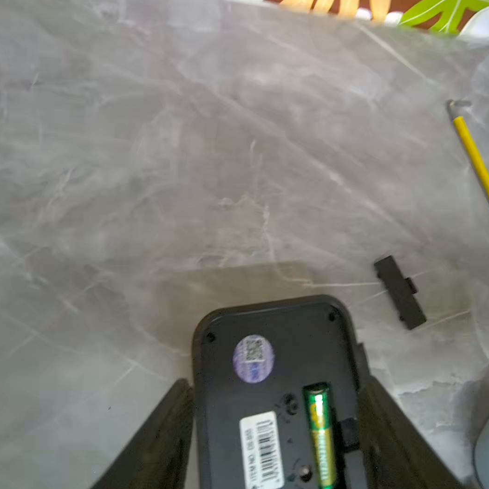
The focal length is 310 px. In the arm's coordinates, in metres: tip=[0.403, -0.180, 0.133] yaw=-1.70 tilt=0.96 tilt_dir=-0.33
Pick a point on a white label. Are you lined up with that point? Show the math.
White label: pixel (260, 442)
Spot straight below the gripper: (232, 393)
Offset right in the image ≈ 0.016 m
Offset up in the image ≈ -0.021 m
Image right, in the arm's axes = (cos(yaw), sin(yaw)) = (cos(-1.70), sin(-1.70)) = (-0.129, -0.992)
Image up, in the arm's axes = (-sin(yaw), cos(yaw)) = (0.992, -0.129)
Move = offset right × image right + offset up × image up = 0.016 × (-0.129, -0.992) + (-0.021) × (0.992, -0.129) = (-0.023, -0.013) m
New position = tip + move = (0.403, -0.180) + (-0.023, -0.013) = (0.380, -0.193) m
Distance to move = √((-0.023)² + (-0.013)²) = 0.026 m
Lined up (within 0.02 m)? 0.026 ≥ 0.02, so no
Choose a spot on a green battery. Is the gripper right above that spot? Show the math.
Green battery: pixel (316, 392)
Spot straight below the gripper: (232, 393)
Offset right in the image ≈ 0.047 m
Offset up in the image ≈ 0.000 m
Image right, in the arm's axes = (cos(yaw), sin(yaw)) = (cos(-1.70), sin(-1.70)) = (-0.129, -0.992)
Image up, in the arm's axes = (-sin(yaw), cos(yaw)) = (0.992, -0.129)
Move = offset right × image right + offset up × image up = 0.047 × (-0.129, -0.992) + 0.000 × (0.992, -0.129) = (-0.006, -0.047) m
New position = tip + move = (0.403, -0.180) + (-0.006, -0.047) = (0.397, -0.227) m
Distance to move = √((-0.006)² + (-0.047)²) = 0.047 m
Lined up (within 0.02 m)? 0.047 ≥ 0.02, so no
